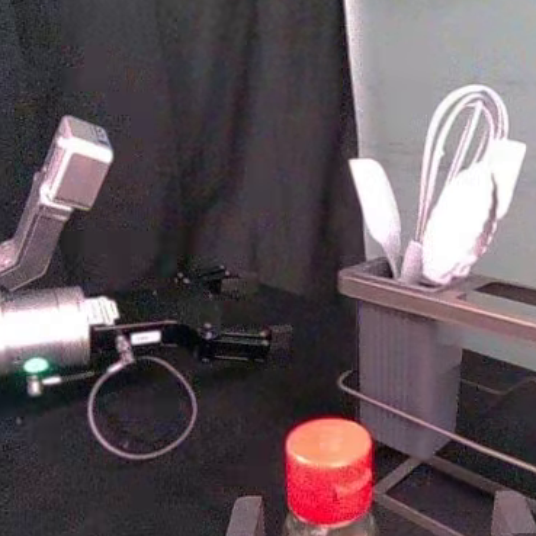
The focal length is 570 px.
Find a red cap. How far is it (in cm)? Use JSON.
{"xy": [329, 452], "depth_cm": 18.9}
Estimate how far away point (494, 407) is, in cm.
52.6
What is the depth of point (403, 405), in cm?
37.6
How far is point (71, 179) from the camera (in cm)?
32.8
